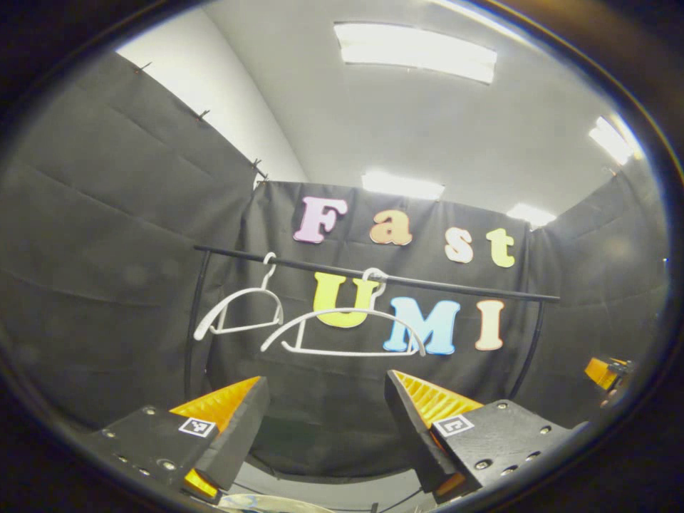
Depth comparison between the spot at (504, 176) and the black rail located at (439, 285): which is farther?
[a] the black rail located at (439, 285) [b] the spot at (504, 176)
[b]
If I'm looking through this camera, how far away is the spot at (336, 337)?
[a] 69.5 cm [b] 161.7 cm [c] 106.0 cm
[c]
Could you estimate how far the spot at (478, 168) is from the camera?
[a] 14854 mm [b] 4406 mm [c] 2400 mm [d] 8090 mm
[c]
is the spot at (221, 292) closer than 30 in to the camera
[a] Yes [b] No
[b]
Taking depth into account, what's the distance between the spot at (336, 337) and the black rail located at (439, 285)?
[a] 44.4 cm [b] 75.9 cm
[b]
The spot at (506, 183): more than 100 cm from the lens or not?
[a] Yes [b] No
[a]
